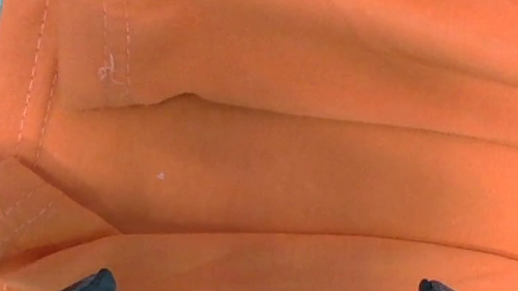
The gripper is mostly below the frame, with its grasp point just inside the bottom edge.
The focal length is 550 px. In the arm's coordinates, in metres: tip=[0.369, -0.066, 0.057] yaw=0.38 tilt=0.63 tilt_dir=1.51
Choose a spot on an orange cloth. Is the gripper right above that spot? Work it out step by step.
Orange cloth: at (377, 86)
Spot straight below the gripper: (234, 240)
Offset right in the picture ≈ 0.050 m
Offset up in the picture ≈ 0.050 m
Picture right, in the arm's axes = (cos(yaw), sin(yaw)) = (cos(0.38), sin(0.38)) = (0.929, 0.371)
Picture up, in the arm's axes = (-sin(yaw), cos(yaw)) = (-0.371, 0.929)
Move = offset right × picture right + offset up × picture up = 0.050 × (0.929, 0.371) + 0.050 × (-0.371, 0.929) = (0.028, 0.065) m
Goal = tip + move = (0.369, -0.066) + (0.028, 0.065) = (0.397, -0.001) m
Distance to move = √(0.028² + 0.065²) = 0.071 m
Lined up (within 0.02 m)? 0.071 ≥ 0.02, so no
